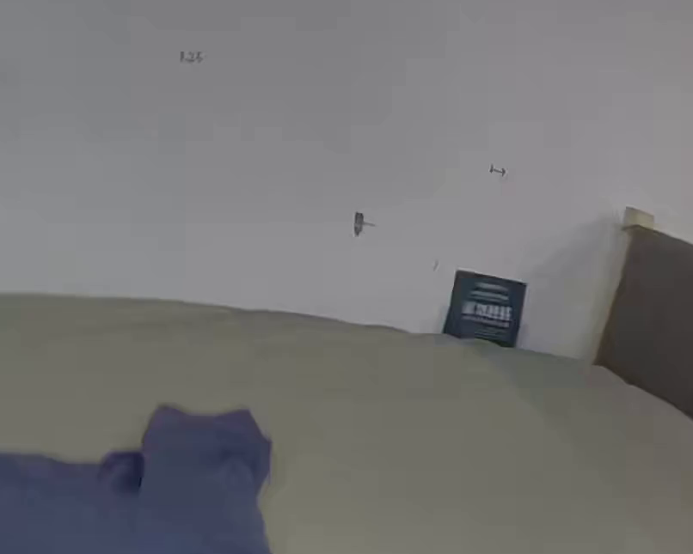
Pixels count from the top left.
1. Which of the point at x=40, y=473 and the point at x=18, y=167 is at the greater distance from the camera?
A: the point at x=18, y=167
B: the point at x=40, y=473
A
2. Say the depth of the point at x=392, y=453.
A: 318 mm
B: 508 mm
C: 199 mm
B
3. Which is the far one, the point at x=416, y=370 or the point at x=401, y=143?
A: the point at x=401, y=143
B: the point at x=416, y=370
A
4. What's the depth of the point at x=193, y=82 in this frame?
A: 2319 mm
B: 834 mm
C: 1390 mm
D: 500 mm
B
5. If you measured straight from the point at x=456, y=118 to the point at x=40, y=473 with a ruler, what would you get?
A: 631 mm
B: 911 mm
B
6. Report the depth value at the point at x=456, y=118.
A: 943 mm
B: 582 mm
A
